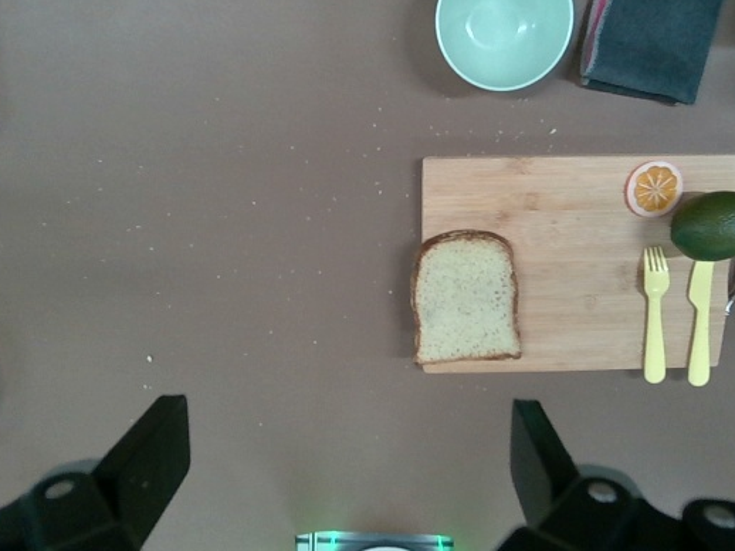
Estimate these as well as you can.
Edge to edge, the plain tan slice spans 0.108 metres.
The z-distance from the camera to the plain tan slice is 0.564 metres.
